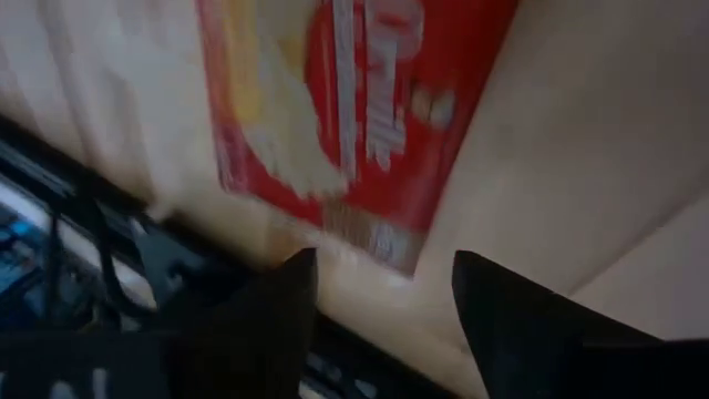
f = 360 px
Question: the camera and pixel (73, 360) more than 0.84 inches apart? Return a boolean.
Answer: True

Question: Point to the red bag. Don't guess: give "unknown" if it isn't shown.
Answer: (355, 111)

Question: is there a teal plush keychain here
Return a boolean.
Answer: False

